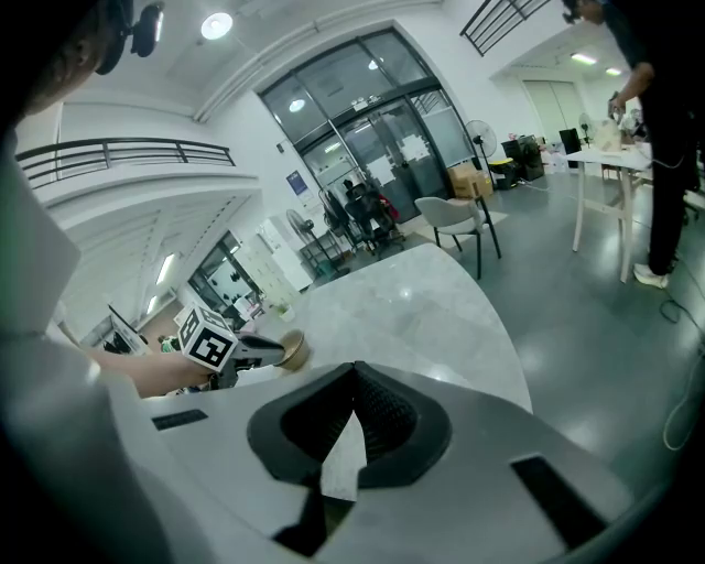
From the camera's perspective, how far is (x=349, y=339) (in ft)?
1.262

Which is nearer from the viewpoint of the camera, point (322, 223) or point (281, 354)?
point (281, 354)

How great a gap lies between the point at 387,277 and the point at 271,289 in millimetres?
3801

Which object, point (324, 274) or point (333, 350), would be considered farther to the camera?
point (324, 274)

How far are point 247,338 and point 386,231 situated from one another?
2305 millimetres

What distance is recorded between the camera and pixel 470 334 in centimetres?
23.2

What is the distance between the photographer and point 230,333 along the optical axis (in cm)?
22.8

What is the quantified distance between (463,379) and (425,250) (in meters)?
0.422

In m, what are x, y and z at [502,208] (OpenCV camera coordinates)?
(2.153, -1.051, 1.810)

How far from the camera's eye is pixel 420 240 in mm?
2406

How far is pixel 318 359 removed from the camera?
0.380 metres

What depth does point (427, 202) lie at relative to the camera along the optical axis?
1.060m

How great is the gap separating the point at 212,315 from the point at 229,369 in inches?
3.82

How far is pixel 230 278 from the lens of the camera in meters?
4.216

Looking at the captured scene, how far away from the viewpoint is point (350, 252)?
366.6 cm

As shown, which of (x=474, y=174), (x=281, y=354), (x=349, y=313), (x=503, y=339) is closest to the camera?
(x=503, y=339)

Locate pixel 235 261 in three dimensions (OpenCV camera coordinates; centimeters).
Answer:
(-327.8, -54.4, 400.9)
